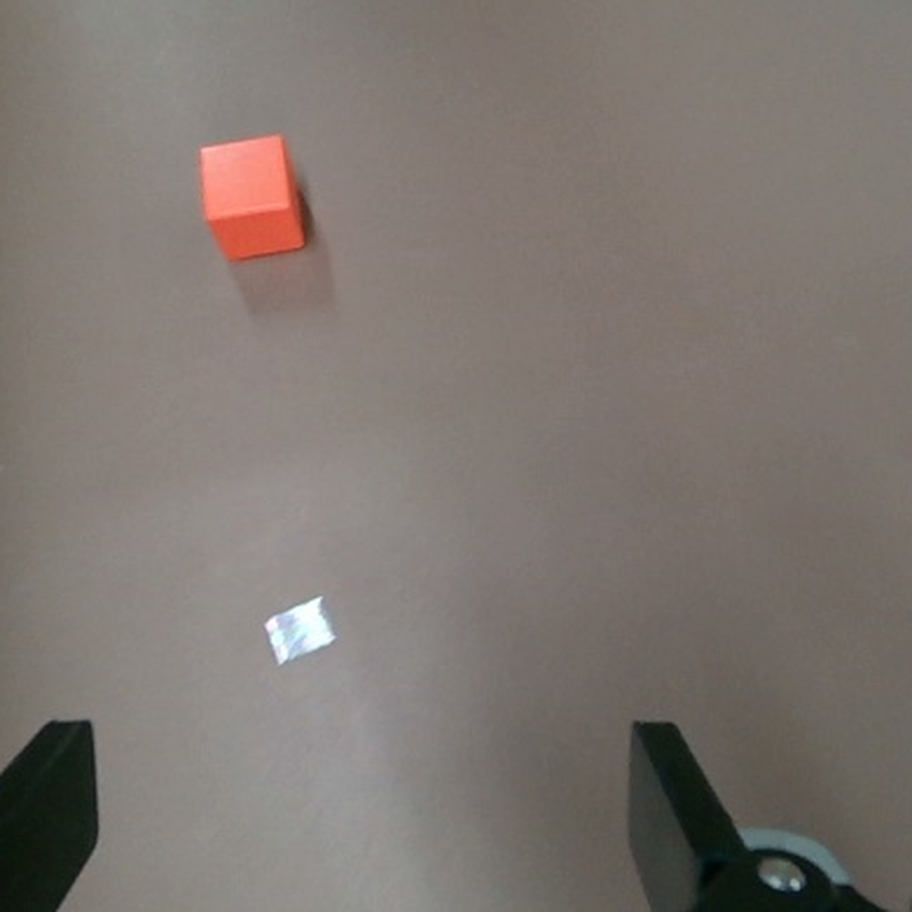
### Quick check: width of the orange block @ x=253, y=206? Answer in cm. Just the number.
5.2

